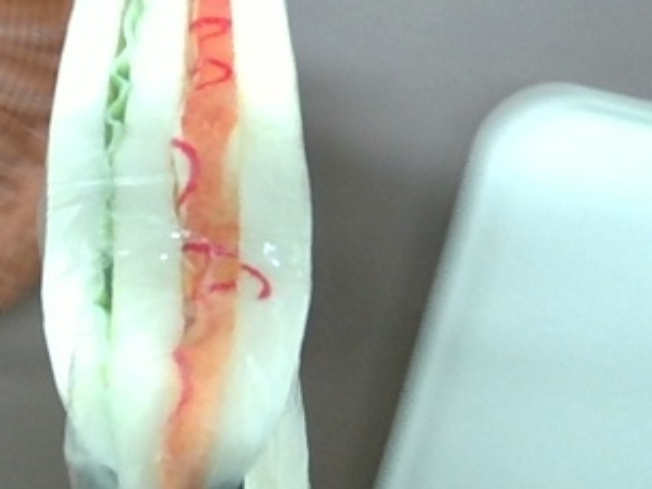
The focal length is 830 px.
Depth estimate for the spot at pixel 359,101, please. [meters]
0.35 m

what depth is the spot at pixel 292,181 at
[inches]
6 in

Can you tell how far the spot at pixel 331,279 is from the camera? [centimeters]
38 cm

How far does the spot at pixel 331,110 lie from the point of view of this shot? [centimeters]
36 cm

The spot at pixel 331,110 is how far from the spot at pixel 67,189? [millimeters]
212 mm

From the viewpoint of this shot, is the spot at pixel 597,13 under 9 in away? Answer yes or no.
no

